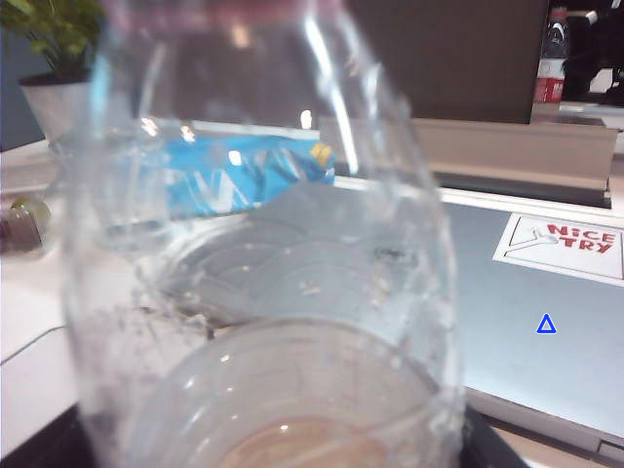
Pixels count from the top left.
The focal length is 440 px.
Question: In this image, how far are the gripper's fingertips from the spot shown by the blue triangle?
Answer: 22.5 cm

